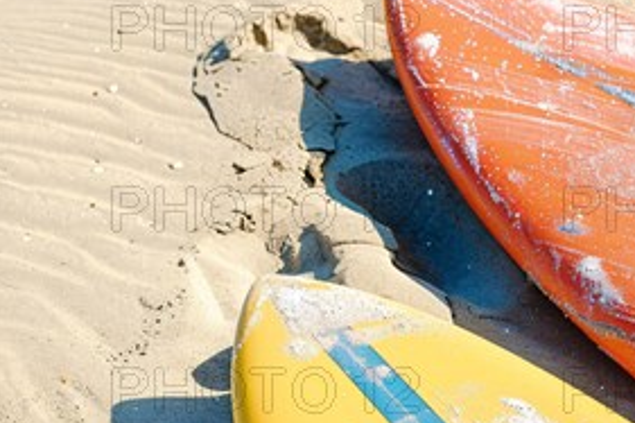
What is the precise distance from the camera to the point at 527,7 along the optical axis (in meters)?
3.94

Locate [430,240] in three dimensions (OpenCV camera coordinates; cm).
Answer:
(36, 9, 378)

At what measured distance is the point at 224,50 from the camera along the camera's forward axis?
426 cm

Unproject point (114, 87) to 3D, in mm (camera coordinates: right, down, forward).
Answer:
(-707, -431, 4177)

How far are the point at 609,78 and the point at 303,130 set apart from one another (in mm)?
994

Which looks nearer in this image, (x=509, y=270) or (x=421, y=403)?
(x=421, y=403)

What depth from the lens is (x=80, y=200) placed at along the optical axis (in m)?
3.81

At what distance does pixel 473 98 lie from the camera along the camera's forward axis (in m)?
3.70

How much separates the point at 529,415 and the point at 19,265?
5.36 feet

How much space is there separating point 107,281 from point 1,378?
16.9 inches

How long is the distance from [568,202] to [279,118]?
1056 millimetres

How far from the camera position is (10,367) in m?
3.37

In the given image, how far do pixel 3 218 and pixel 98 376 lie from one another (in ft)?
2.40

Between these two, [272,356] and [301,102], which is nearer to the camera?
[272,356]

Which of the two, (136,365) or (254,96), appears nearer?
(136,365)

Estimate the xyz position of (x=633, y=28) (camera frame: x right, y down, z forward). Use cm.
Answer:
(104, -60, 394)

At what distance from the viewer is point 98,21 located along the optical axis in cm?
443

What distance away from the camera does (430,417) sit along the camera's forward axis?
2.88 m

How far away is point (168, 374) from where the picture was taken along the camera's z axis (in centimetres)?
333

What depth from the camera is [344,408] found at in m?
2.91

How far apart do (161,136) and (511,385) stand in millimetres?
1571
